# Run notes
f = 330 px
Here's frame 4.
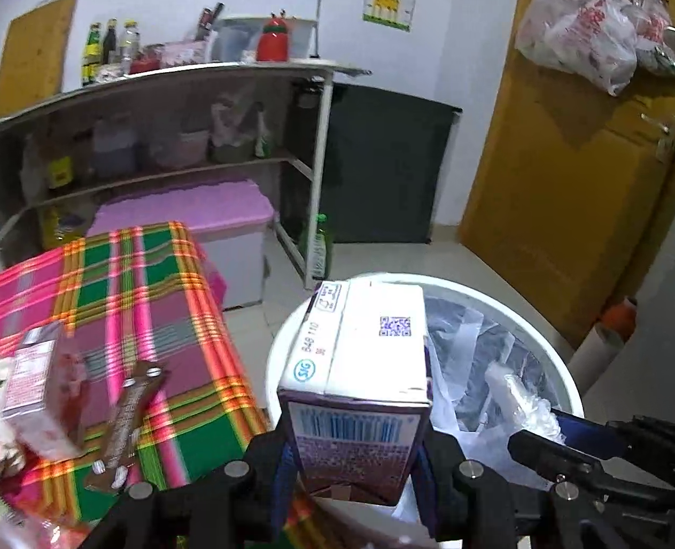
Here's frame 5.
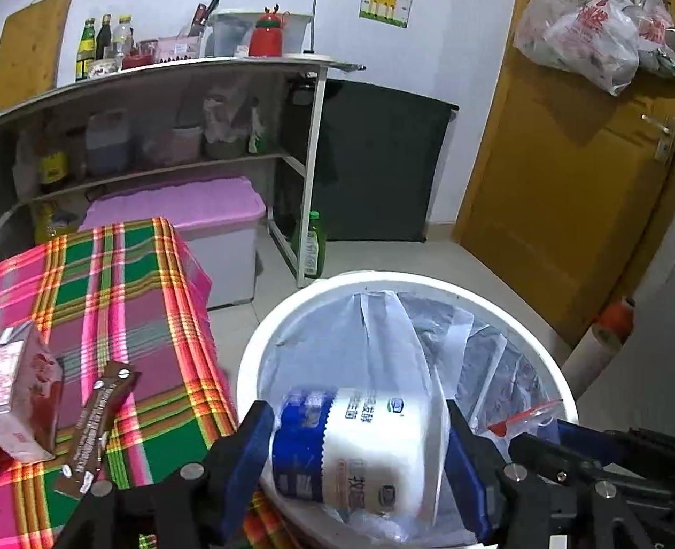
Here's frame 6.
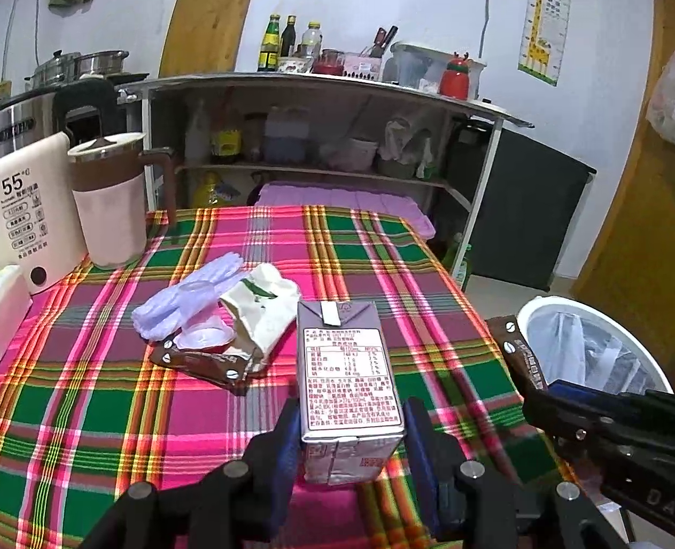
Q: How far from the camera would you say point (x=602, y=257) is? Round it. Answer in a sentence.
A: Point (x=602, y=257) sits about 123cm away.
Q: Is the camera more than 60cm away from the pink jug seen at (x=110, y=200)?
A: no
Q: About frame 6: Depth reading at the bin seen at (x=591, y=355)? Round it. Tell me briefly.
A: Somewhere near 33cm.
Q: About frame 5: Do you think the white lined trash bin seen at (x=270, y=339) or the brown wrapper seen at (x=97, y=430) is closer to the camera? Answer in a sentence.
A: That would be the brown wrapper.
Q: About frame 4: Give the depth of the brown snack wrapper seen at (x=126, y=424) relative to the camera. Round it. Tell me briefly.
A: About 15cm from the camera.
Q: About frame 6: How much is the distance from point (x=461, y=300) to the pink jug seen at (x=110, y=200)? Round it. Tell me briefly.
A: roughly 37cm
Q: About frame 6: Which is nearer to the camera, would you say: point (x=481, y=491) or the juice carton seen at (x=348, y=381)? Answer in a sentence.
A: Point (x=481, y=491) is nearer.
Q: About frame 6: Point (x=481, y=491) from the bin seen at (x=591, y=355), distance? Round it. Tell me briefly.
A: approx 41cm
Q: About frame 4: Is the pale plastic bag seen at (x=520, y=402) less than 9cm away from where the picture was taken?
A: no
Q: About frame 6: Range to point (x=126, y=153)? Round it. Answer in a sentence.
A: I'd say 26cm.
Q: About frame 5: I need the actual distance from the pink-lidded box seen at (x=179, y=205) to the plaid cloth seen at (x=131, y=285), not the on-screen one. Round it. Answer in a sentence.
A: That's roughly 66cm.
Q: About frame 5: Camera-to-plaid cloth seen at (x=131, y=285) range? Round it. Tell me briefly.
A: 25cm from the camera.
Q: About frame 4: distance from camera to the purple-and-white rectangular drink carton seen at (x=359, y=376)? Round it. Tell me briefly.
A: 7cm.
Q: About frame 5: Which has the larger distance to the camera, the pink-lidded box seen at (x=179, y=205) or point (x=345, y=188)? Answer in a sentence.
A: I'd go with point (x=345, y=188).
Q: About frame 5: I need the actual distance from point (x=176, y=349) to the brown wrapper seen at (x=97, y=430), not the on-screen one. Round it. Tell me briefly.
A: Looks like 8cm.
